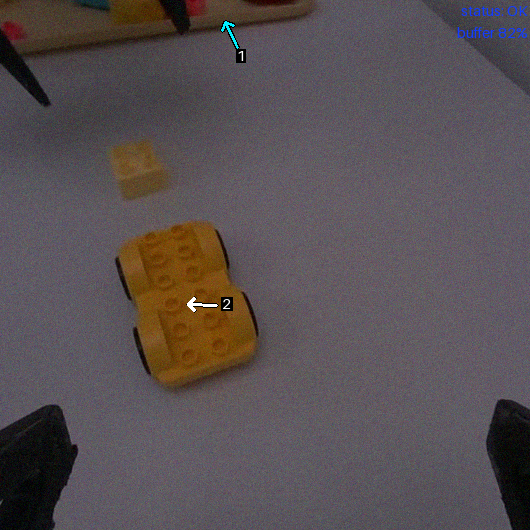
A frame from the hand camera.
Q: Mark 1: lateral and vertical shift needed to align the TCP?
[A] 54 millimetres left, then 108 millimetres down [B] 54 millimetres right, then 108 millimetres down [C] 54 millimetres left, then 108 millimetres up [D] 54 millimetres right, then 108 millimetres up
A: [C]
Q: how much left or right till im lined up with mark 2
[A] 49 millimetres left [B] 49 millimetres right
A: [A]
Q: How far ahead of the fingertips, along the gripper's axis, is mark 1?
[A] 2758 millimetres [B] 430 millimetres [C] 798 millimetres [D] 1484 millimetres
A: [B]
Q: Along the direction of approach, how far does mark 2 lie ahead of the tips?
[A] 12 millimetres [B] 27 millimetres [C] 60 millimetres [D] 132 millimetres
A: [D]
